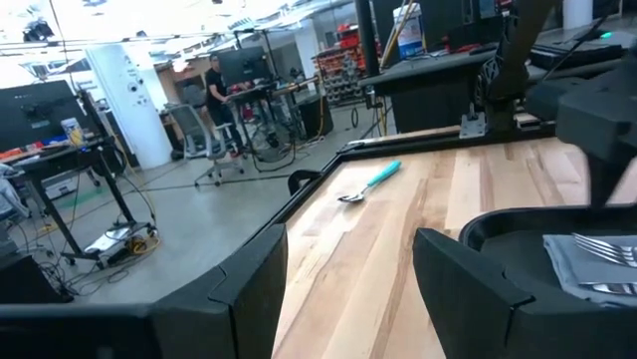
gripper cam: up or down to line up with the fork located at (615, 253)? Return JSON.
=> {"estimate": "down"}
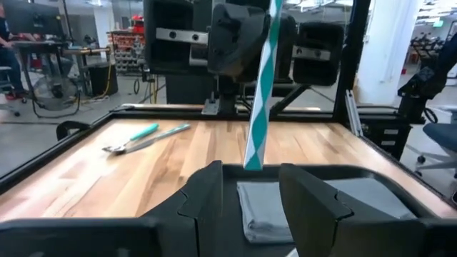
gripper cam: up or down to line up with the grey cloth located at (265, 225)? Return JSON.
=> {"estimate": "down"}
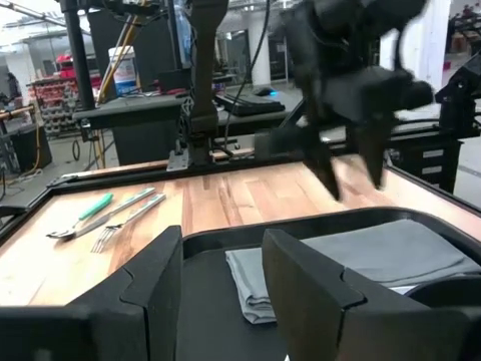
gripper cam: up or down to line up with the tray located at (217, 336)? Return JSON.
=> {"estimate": "down"}
